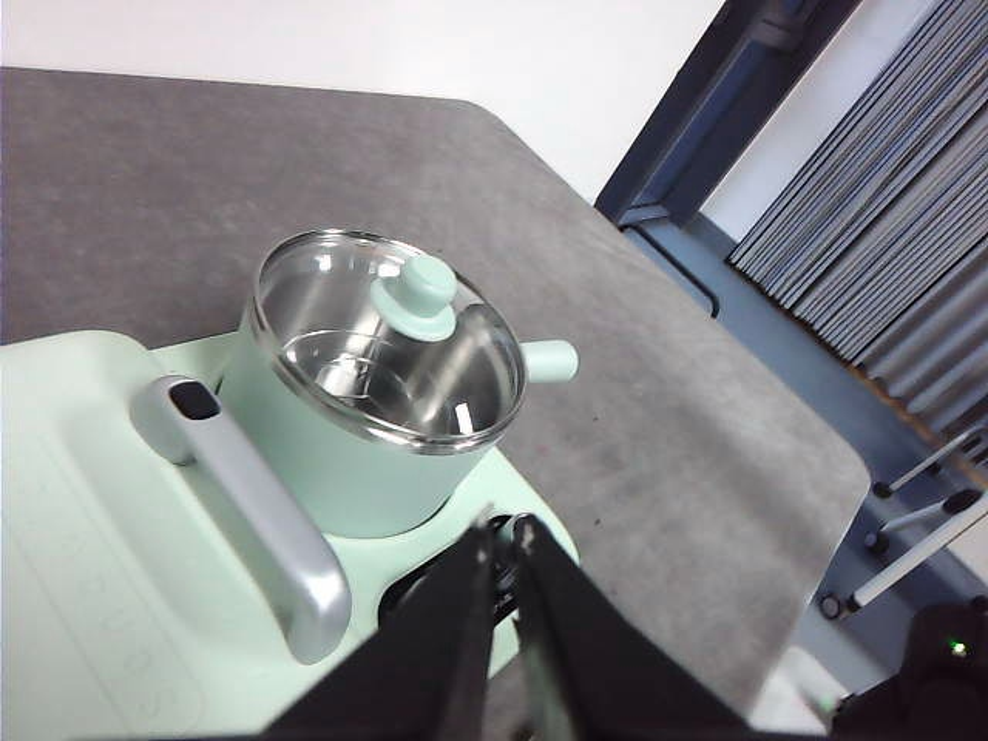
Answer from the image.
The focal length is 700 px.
In the photo, the steamer at pixel 324,462 is found to the left of the gripper.
